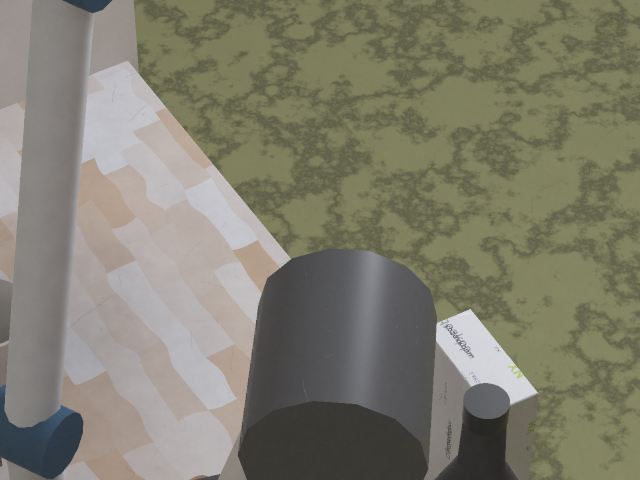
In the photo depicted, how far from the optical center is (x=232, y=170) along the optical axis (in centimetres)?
320.7

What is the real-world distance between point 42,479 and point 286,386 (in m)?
0.46

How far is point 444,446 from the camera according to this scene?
1612 mm

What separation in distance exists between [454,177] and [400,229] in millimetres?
138

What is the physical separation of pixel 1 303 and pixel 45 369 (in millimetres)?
283

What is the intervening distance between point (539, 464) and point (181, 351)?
3.685ft

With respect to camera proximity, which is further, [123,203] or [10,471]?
[123,203]

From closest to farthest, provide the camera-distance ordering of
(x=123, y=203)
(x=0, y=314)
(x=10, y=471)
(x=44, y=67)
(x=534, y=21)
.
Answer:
1. (x=44, y=67)
2. (x=10, y=471)
3. (x=0, y=314)
4. (x=123, y=203)
5. (x=534, y=21)

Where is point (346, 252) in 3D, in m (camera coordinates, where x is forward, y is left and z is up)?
(1.195, -0.015, -0.007)

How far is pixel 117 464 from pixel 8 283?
17.3cm

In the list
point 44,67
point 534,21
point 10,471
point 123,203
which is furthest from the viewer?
point 534,21

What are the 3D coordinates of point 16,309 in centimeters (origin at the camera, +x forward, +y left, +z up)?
(146.0, 20.8, -4.8)

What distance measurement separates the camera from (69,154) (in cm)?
139.1

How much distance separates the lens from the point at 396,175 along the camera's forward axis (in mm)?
3201

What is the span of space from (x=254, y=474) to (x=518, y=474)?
454 mm

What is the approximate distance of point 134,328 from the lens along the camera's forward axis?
5.938 feet

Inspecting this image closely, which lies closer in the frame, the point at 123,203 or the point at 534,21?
the point at 123,203

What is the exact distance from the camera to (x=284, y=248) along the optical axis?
309.4 centimetres

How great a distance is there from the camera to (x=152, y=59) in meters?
3.38

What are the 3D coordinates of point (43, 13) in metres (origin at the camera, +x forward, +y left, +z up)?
(1.335, 0.173, 0.142)

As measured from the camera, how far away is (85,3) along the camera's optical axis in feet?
4.32

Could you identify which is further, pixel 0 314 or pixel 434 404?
pixel 0 314

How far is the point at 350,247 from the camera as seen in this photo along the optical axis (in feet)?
10.16
